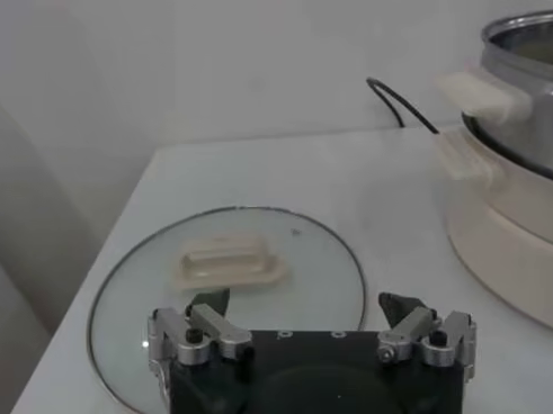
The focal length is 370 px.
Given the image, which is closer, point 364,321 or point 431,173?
point 364,321

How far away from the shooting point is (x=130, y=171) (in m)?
0.710

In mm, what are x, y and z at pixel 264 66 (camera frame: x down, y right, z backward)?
(-233, -20, -616)

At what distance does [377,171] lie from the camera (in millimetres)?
570

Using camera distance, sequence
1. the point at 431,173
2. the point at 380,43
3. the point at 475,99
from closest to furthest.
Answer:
1. the point at 475,99
2. the point at 431,173
3. the point at 380,43

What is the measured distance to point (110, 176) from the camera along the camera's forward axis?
2.336 ft

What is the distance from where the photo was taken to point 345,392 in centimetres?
13.0

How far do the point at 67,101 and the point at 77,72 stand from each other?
57mm

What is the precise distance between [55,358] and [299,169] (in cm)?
39.8

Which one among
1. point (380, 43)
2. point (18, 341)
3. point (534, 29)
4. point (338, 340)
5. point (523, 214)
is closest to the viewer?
point (338, 340)

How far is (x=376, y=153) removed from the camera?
2.017 ft

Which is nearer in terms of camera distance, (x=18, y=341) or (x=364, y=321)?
(x=364, y=321)

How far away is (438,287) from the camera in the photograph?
38.2 centimetres

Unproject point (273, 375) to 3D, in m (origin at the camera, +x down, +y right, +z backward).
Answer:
(0.063, -0.001, -0.139)

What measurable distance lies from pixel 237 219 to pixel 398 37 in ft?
1.316

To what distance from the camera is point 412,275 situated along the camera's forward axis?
0.399 m

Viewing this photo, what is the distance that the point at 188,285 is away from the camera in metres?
0.364

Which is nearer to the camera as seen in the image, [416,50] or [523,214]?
[523,214]

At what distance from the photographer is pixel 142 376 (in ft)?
1.056

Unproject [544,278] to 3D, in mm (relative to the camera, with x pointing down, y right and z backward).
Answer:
(62, 232, -312)

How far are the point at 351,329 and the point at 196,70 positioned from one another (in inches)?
18.87

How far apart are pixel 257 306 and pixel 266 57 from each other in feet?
1.367

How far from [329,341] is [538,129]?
0.782ft
